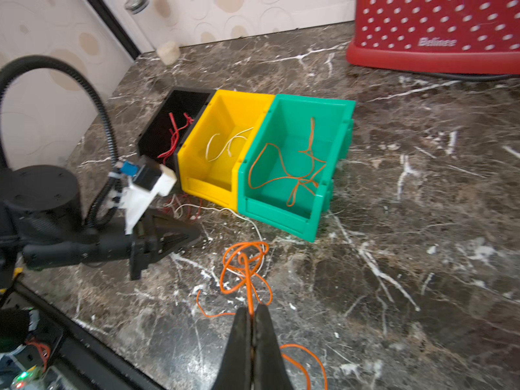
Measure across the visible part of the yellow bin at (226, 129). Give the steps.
True size ≈ 18.3 cm
Edges: (202, 197), (237, 91)
Size in pixels = √((237 - 202)² + (197 - 91)²) = 112 px
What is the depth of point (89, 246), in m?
0.267
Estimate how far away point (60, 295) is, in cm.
42.0
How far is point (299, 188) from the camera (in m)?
0.349
